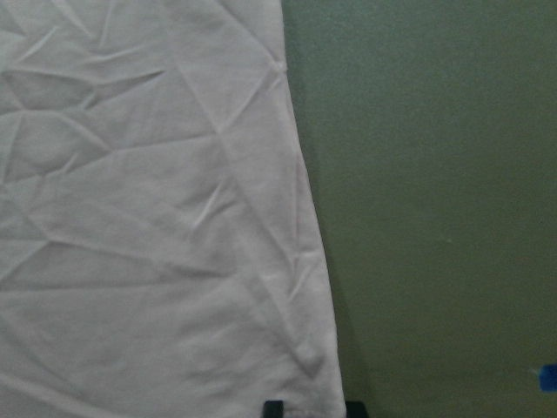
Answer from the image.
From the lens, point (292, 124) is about 15 centimetres away.
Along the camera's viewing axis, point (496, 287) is 15 centimetres out.
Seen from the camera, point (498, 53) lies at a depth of 15 centimetres.
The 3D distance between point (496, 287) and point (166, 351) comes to 13 centimetres.
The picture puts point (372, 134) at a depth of 15 centimetres.
